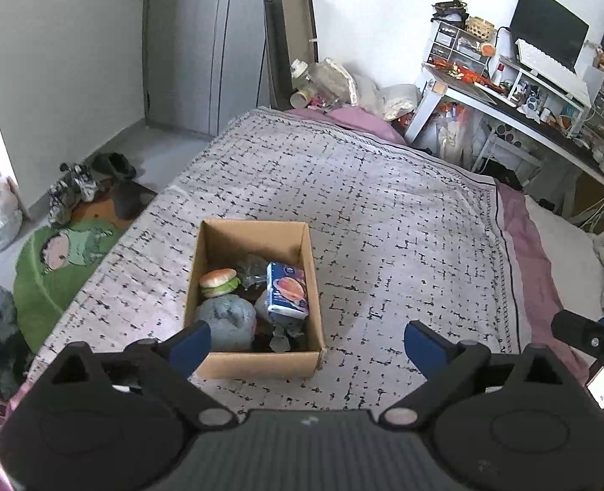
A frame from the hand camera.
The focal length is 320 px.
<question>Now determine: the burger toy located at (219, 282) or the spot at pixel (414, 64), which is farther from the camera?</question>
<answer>the spot at pixel (414, 64)</answer>
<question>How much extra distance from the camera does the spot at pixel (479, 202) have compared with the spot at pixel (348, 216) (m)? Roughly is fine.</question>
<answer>0.13 m</answer>
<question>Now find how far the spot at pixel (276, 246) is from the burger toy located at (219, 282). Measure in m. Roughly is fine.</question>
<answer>0.12 m</answer>
